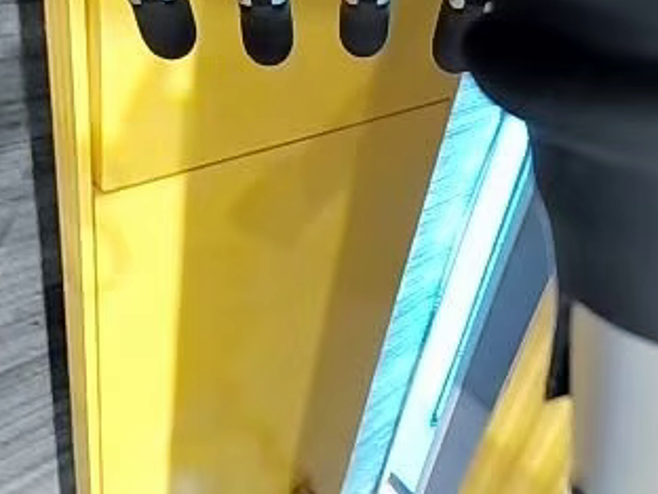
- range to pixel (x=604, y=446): 0.077m.
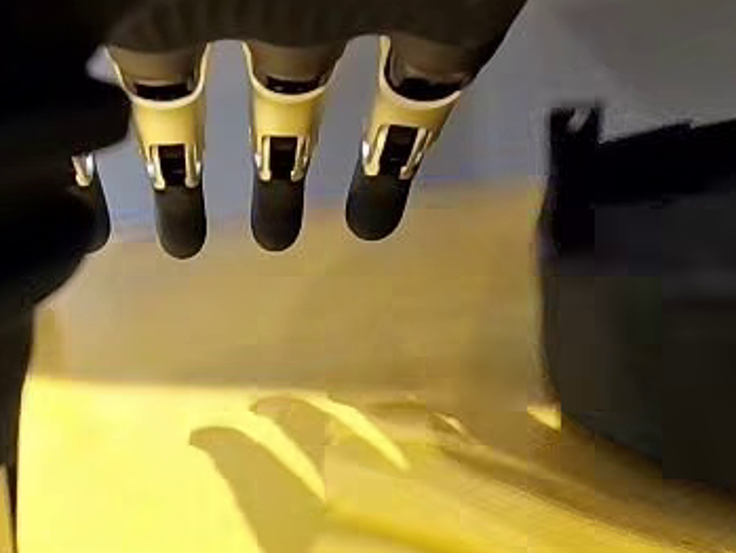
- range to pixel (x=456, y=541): 0.162m.
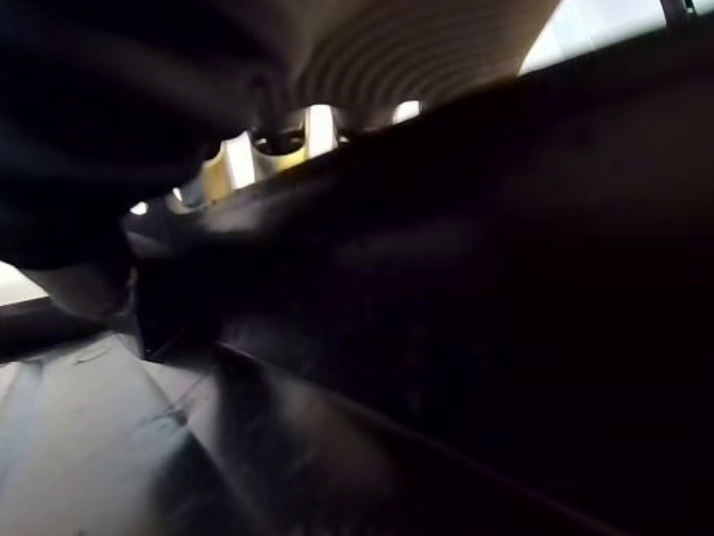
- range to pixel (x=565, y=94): 0.045m.
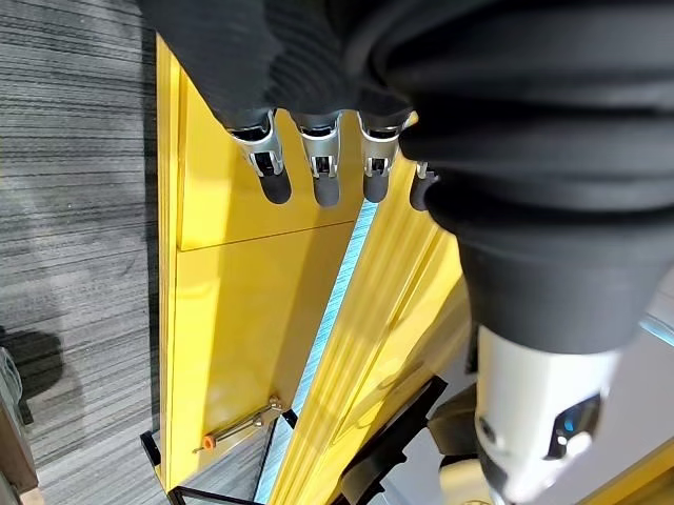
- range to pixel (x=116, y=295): 0.714m.
